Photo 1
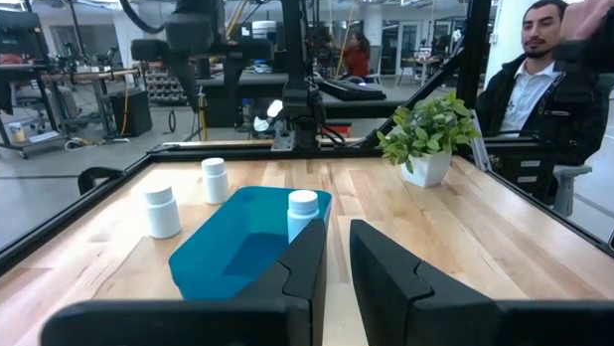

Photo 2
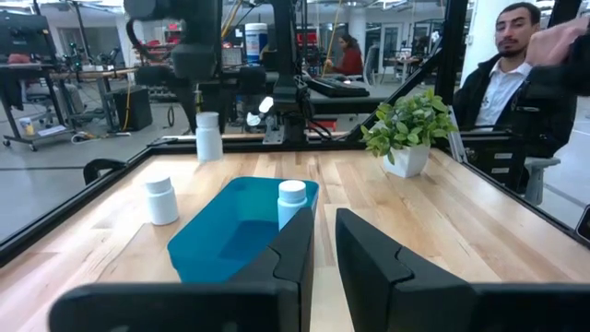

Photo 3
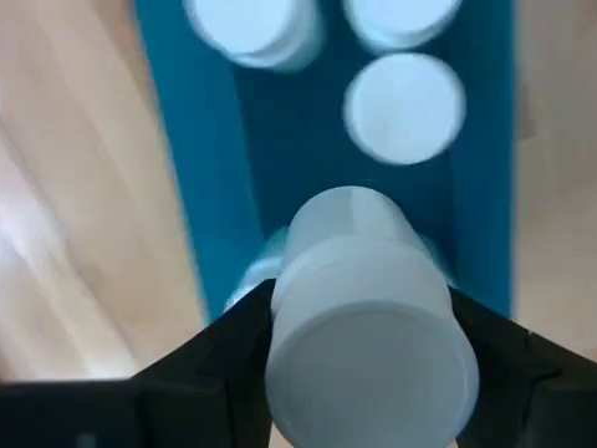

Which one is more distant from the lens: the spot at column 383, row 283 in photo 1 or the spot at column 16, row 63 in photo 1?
It's the spot at column 16, row 63 in photo 1.
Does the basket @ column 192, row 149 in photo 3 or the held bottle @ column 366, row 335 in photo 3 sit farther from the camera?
I think the basket.
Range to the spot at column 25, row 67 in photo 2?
It's 316 centimeters away.
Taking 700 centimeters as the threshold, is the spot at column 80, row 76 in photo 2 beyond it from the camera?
No.
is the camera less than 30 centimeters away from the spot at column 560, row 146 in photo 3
Yes.
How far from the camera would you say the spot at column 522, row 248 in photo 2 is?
About 39 centimeters.
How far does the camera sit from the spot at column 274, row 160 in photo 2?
It's about 70 centimeters away.
